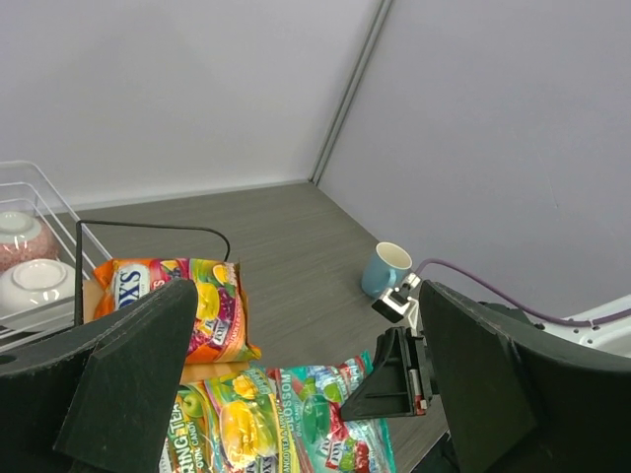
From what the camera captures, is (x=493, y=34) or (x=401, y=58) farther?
(x=401, y=58)

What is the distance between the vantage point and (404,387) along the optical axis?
44.6cm

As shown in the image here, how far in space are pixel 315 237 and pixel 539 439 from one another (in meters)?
0.867

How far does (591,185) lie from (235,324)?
0.694m

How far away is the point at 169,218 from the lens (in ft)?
2.627

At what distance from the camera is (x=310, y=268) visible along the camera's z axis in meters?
0.836

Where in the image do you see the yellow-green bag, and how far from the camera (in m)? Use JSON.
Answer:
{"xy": [222, 429], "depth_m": 0.314}

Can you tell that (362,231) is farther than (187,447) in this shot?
Yes

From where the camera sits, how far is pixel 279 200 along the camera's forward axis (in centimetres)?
101.6

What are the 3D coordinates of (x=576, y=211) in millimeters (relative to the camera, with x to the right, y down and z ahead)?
(496, -52, 731)

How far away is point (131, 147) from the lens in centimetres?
75.0

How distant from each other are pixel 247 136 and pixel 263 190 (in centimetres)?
15.3

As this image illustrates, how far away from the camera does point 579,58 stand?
0.687m

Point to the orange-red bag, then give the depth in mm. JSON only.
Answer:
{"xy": [222, 306], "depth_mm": 409}

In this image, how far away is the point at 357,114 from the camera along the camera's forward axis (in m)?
1.061

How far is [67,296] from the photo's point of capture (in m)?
0.498

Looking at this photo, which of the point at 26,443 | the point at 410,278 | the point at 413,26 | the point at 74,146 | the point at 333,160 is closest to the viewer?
the point at 26,443

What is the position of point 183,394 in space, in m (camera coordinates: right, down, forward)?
(-0.113, 0.133, 0.327)
